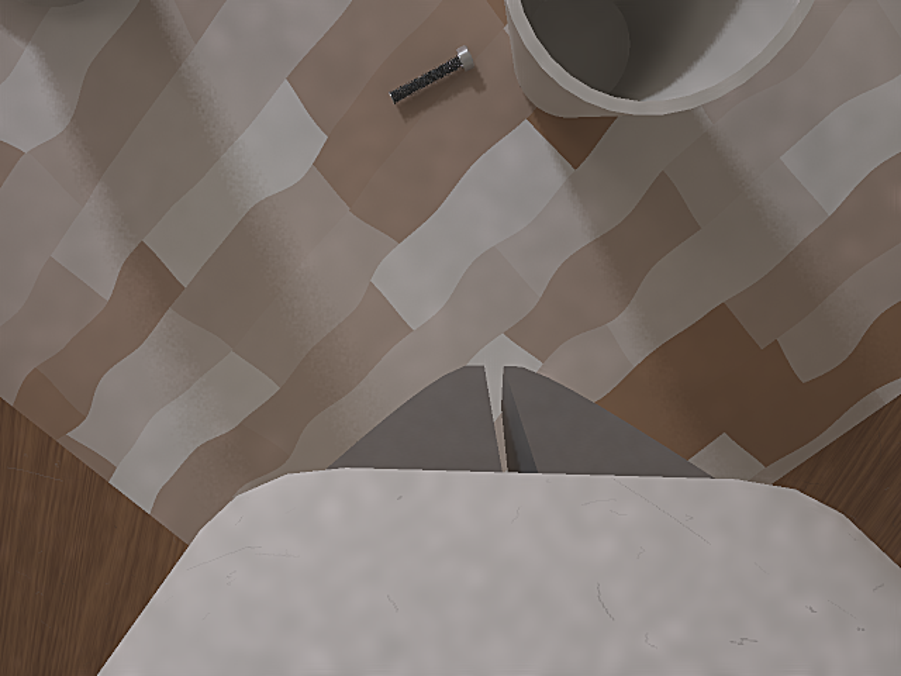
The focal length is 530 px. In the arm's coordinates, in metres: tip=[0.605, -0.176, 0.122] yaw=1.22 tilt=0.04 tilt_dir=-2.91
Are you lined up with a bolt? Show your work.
Bolt: pixel (434, 75)
Spot straight below the gripper: (486, 306)
Gap right in the picture ≈ -0.025 m
Gap up in the picture ≈ 0.101 m
Picture right, in the arm's axes = (cos(yaw), sin(yaw)) = (cos(1.22), sin(1.22)) = (0.344, 0.939)
Picture up, in the arm's axes = (-sin(yaw), cos(yaw)) = (-0.939, 0.344)
Move = gap right * picture right + gap up * picture up = -0.025 * (0.344, 0.939) + 0.101 * (-0.939, 0.344) = (-0.103, 0.011) m
Goal = tip + move = (0.605, -0.176) + (-0.103, 0.011) = (0.502, -0.165) m
Length of the move = sqrt((-0.103)^2 + 0.011^2) = 0.104 m
Lined up (within 0.02 m)? 0.104 >= 0.02, so no
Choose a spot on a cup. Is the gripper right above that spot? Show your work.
Cup: pixel (642, 51)
Spot straight below the gripper: (486, 306)
Gap right in the picture ≈ 0.056 m
Gap up in the picture ≈ 0.108 m
Picture right, in the arm's axes = (cos(yaw), sin(yaw)) = (cos(1.22), sin(1.22)) = (0.344, 0.939)
Picture up, in the arm's axes = (-sin(yaw), cos(yaw)) = (-0.939, 0.344)
Move = gap right * picture right + gap up * picture up = 0.056 * (0.344, 0.939) + 0.108 * (-0.939, 0.344) = (-0.082, 0.090) m
Goal = tip + move = (0.605, -0.176) + (-0.082, 0.090) = (0.523, -0.086) m
Length of the move = sqrt((-0.082)^2 + 0.090^2) = 0.122 m
Lined up (within 0.02 m)? 0.122 >= 0.02, so no
